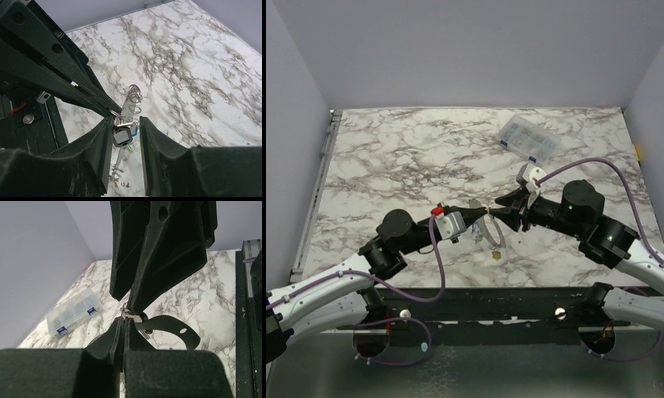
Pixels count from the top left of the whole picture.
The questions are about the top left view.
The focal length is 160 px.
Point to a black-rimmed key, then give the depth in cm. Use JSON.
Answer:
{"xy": [122, 137], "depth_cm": 16.0}

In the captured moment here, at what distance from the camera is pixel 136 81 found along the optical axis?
1.686 ft

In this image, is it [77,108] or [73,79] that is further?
[77,108]

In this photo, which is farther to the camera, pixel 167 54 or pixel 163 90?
pixel 167 54

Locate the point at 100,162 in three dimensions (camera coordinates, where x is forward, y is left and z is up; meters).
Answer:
(0.099, 0.020, -0.039)

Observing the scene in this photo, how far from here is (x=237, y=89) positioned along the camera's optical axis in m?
0.50

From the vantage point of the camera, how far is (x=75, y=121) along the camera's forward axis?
0.45 meters

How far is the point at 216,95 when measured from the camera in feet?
1.61

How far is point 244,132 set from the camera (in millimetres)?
431

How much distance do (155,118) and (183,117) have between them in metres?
0.08

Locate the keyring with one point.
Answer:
(135,87)

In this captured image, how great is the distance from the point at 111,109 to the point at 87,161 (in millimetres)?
91

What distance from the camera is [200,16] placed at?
0.69m

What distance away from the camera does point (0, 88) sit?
0.37 meters

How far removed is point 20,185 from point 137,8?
2.793 ft

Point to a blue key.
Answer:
(135, 134)

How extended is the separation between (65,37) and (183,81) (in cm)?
42.1

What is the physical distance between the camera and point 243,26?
60.6 cm

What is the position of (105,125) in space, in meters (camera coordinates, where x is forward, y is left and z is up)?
(0.119, 0.020, -0.019)

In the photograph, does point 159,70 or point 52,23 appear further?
point 159,70
